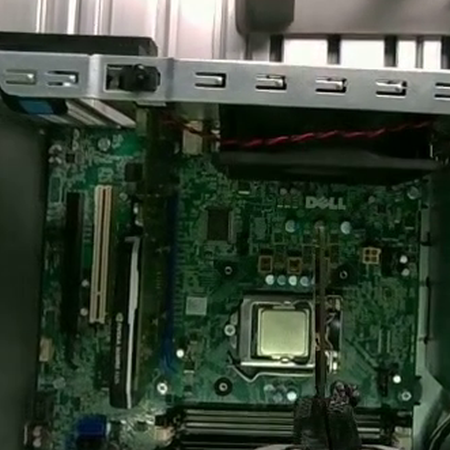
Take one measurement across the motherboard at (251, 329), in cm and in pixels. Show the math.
True span ≈ 24.2 cm
Edge pixels: (41, 315), (414, 341)
Span in pixels = √((414 - 41)² + (341 - 315)²) = 374 px
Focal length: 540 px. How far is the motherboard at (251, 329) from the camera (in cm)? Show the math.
Distance = focal length · true span / span in pixels = 540 · 24.2 / 374 = 34.9 cm
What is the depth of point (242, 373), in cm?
34.4
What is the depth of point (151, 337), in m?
0.298
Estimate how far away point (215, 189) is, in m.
0.352
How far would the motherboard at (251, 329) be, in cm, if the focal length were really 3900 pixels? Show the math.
Distance = focal length · true span / span in pixels = 3900 · 24.2 / 374 = 252.4 cm
